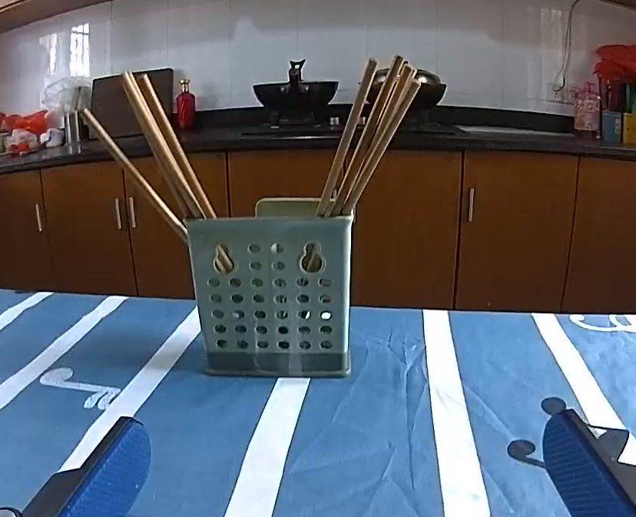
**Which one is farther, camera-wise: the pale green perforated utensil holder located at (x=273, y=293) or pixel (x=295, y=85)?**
Pixel (x=295, y=85), I'd say.

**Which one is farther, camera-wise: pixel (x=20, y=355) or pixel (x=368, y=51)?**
Pixel (x=368, y=51), I'd say.

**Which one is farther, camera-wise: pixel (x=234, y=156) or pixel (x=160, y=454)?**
Pixel (x=234, y=156), I'd say.

